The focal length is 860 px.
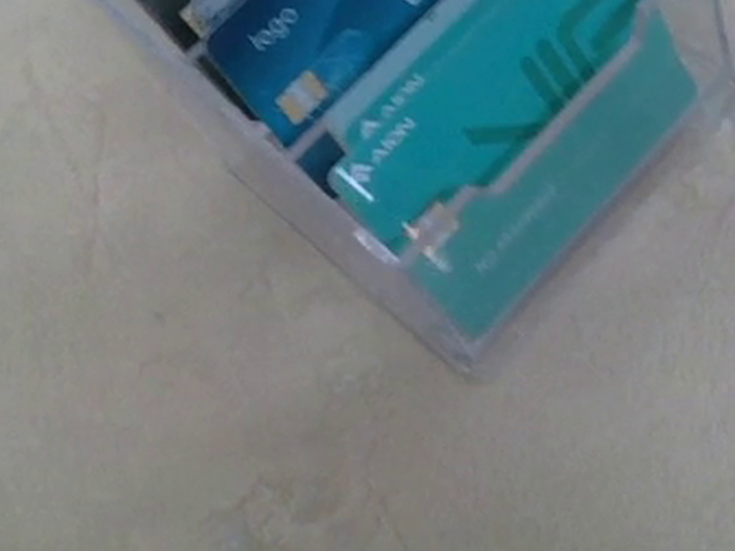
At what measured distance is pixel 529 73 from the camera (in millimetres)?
190

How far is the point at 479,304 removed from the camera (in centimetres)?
19.5

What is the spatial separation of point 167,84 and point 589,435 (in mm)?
158

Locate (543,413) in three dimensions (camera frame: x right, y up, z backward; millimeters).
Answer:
(41, -32, -202)

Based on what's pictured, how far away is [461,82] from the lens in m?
0.18

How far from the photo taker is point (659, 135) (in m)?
0.21

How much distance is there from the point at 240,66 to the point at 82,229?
0.296 feet

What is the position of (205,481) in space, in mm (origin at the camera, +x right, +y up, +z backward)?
(-40, -50, -214)

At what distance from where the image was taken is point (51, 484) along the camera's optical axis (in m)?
0.22

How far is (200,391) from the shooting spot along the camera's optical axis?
22.2 centimetres

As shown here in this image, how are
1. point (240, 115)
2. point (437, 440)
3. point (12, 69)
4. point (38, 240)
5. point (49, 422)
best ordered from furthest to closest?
point (12, 69) > point (38, 240) > point (49, 422) > point (437, 440) > point (240, 115)

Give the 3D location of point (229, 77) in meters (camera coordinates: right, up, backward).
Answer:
(-0.030, 0.043, -0.182)

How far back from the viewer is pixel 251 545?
0.676ft

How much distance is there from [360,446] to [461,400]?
0.087 ft

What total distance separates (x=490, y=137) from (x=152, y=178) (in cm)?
10.7

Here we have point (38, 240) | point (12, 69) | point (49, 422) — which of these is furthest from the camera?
point (12, 69)

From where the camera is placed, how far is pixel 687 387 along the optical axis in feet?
0.65

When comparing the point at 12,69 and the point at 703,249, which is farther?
the point at 12,69

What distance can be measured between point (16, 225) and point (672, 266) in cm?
18.4

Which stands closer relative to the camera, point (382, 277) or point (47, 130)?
point (382, 277)

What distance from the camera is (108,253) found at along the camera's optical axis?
0.793ft

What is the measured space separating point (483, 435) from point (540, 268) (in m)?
0.04

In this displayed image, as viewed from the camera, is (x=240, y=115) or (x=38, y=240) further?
(x=38, y=240)
